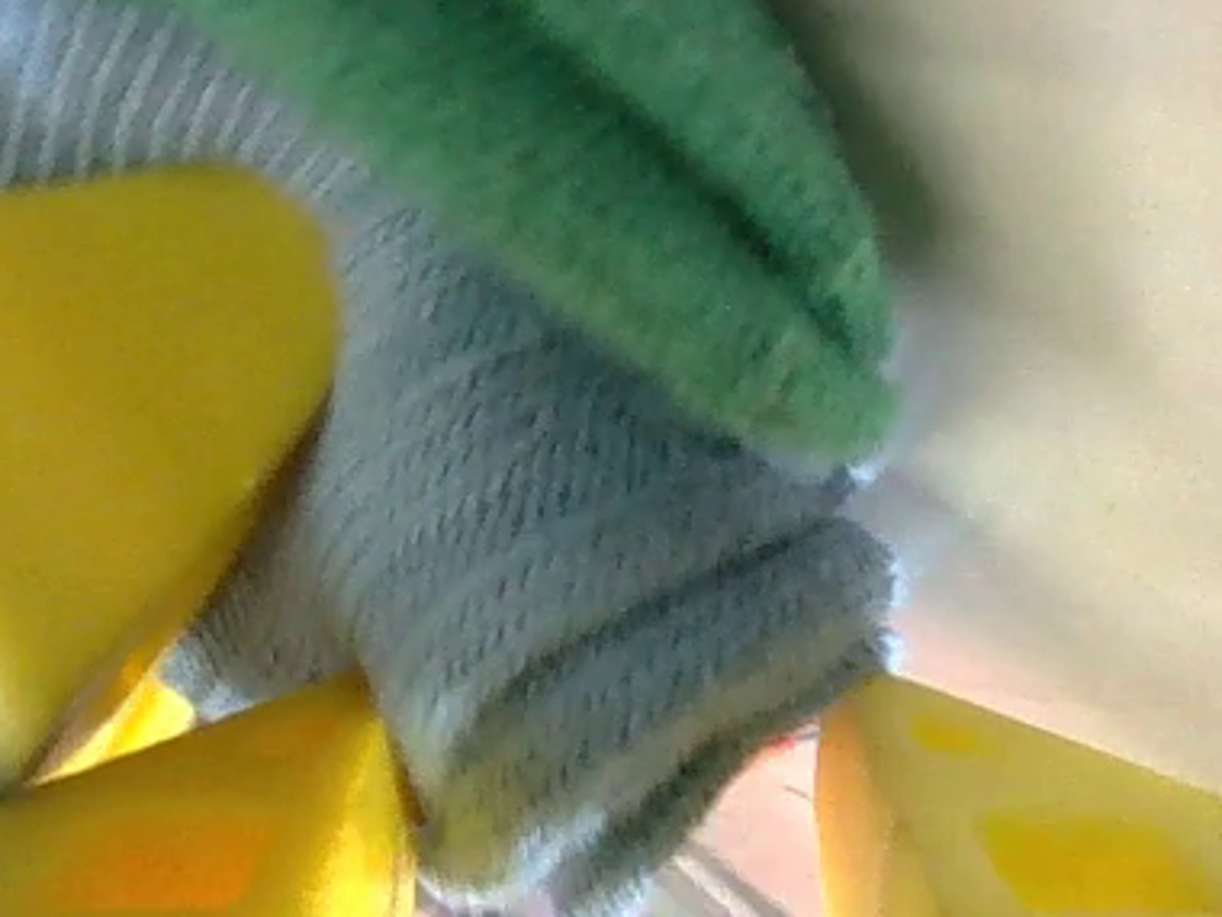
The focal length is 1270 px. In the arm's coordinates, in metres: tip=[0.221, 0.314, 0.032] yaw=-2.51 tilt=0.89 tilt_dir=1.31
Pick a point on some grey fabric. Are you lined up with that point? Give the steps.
Grey fabric: at (590, 600)
Spot straight below the gripper: (626, 738)
Offset right in the image ≈ -0.004 m
Offset up in the image ≈ 0.019 m
Image right, in the arm's axes = (cos(yaw), sin(yaw)) = (cos(-2.51), sin(-2.51)) = (-0.807, -0.590)
Image up, in the arm's axes = (-sin(yaw), cos(yaw)) = (0.590, -0.807)
Move = offset right × image right + offset up × image up = -0.004 × (-0.807, -0.590) + 0.019 × (0.590, -0.807) = (0.014, -0.013) m
Target = tip + move = (0.221, 0.314) + (0.014, -0.013) = (0.235, 0.301) m
Distance to move = √(0.014² + (-0.013)²) = 0.019 m
Lined up (within 0.02 m)? 0.019 < 0.02, so yes
